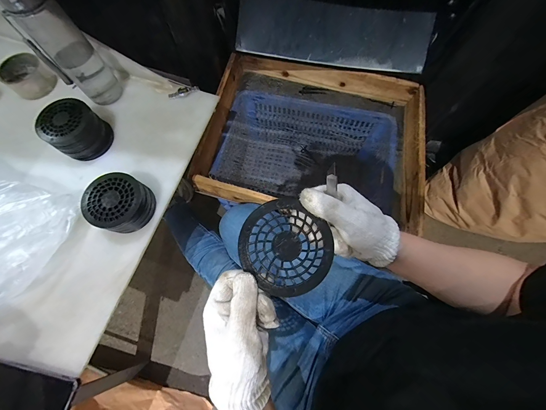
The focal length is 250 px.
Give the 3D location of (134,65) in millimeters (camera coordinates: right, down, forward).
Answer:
(-297, -297, 530)

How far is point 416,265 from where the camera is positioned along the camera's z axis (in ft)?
0.960

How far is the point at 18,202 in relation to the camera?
0.408 meters

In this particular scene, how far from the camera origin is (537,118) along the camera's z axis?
50.4cm

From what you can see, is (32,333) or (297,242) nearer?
(297,242)

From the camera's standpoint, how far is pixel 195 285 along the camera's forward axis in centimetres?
79.0

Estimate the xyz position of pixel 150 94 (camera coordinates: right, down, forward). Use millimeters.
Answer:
(-274, -246, 553)

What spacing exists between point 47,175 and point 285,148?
65.2cm

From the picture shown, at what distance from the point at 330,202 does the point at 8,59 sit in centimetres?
75.1

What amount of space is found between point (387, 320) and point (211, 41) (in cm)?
71.4

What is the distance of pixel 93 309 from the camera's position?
415 mm

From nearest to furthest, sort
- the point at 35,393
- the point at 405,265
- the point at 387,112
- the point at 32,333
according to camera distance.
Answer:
the point at 405,265 → the point at 32,333 → the point at 35,393 → the point at 387,112

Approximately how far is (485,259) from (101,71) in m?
0.734

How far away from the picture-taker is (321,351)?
40.5cm

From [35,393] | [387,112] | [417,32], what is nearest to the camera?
[35,393]

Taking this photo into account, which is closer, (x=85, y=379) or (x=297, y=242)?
(x=297, y=242)

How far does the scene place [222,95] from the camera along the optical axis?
2.179 feet

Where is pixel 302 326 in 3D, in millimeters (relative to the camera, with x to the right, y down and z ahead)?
(56, 228, 469)

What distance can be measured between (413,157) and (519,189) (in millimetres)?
233

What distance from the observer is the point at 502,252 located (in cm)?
81.0

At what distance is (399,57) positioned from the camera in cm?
63.3

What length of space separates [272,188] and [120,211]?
0.546 m

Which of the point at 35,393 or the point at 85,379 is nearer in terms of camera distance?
the point at 35,393
